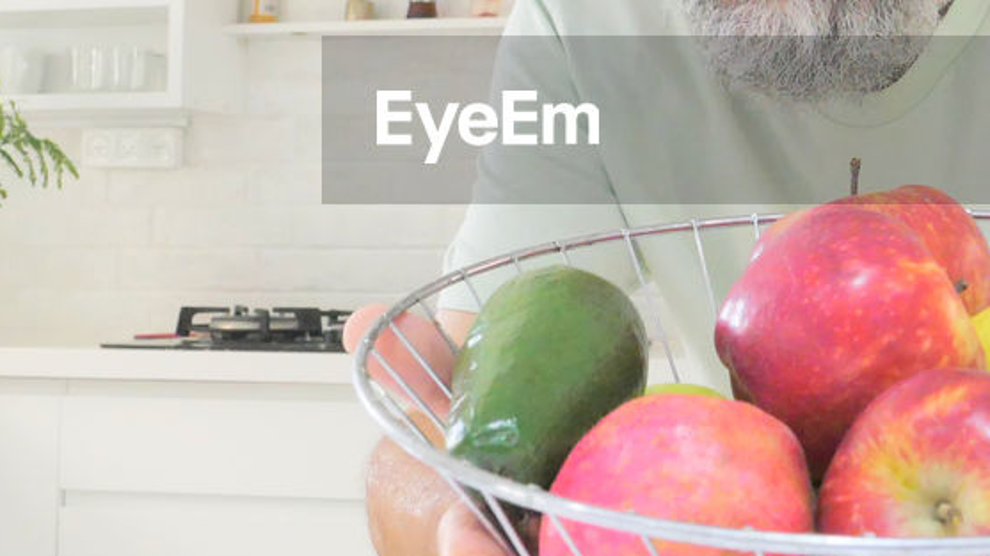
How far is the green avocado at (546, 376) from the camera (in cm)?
49.9
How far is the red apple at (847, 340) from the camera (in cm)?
50.2
